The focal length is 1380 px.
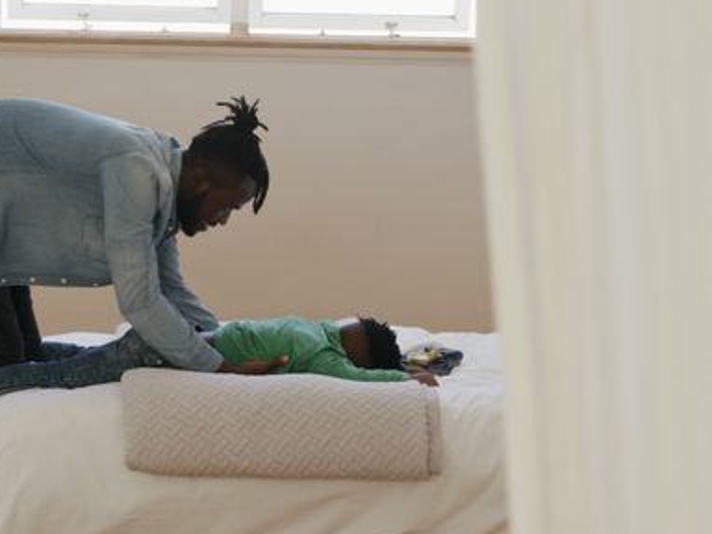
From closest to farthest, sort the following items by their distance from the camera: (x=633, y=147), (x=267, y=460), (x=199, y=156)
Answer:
(x=633, y=147) → (x=267, y=460) → (x=199, y=156)

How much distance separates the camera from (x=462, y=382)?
267cm

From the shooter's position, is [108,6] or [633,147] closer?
[633,147]

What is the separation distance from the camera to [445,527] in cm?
227

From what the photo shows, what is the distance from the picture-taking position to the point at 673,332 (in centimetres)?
62

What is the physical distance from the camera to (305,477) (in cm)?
224

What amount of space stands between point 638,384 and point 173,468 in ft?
5.47

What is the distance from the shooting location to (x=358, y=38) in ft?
15.1

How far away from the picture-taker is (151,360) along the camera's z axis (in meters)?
2.55

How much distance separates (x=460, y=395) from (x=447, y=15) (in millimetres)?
2624

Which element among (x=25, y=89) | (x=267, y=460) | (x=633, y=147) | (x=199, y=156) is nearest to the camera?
(x=633, y=147)

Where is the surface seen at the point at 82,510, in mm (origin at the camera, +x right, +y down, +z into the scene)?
(-436, 389, 2200)

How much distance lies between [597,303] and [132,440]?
1.67m

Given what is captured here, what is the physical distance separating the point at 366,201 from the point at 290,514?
2.45 meters

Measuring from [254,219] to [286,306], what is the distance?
31cm

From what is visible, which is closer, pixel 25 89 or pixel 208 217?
pixel 208 217

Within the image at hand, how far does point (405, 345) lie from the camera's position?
10.5ft

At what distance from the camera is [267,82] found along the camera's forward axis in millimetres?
4535

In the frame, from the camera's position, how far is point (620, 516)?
64cm

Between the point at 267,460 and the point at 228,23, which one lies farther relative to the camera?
the point at 228,23

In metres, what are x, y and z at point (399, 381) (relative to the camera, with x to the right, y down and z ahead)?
(0.08, 0.21, 2.57)

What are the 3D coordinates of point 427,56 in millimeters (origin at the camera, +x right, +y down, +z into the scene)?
(235, -694, 4555)

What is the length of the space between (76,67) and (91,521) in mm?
2580
